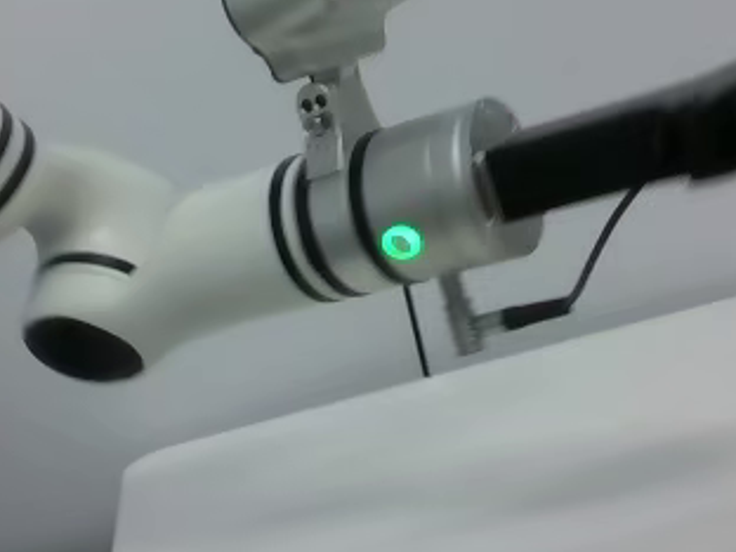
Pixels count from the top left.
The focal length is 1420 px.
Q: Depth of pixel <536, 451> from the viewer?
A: About 72.2 cm.
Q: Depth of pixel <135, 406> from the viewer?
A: About 87.4 cm.
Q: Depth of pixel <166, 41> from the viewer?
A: About 83.9 cm.
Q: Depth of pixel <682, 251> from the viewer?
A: About 89.9 cm.
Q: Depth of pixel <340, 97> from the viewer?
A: About 59.0 cm.
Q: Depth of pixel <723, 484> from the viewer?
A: About 63.6 cm.
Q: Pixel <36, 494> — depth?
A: About 87.8 cm.
